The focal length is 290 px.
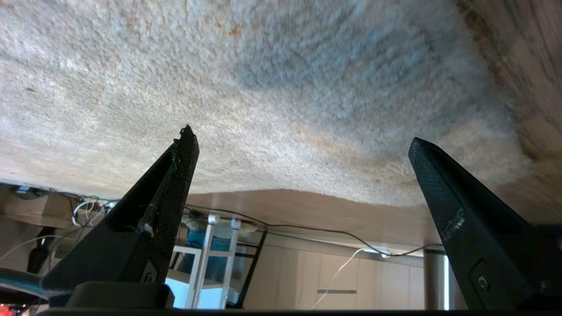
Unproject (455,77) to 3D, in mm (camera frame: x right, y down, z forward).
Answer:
(82, -40, 131)

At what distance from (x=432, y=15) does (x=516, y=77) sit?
5.9 centimetres

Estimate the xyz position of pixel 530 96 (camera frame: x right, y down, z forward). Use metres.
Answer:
(0.123, -0.034, 0.138)

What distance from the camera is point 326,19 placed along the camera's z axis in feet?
0.345

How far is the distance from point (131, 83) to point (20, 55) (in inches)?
2.32

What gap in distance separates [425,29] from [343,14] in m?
0.034

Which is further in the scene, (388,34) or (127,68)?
(127,68)

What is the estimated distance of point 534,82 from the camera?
130 millimetres

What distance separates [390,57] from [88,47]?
0.488ft

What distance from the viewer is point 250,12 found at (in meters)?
0.106

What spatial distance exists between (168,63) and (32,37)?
0.069m

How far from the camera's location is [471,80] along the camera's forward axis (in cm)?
13.2

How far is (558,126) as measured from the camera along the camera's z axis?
0.535ft

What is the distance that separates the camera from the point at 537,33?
0.106 meters

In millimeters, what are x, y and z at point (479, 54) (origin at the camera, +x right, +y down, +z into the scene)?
(84, -46, 118)

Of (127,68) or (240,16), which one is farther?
(127,68)

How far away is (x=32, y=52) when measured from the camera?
155 millimetres

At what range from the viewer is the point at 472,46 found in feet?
0.375

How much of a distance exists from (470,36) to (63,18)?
17.4 centimetres

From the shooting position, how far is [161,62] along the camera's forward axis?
0.147 m
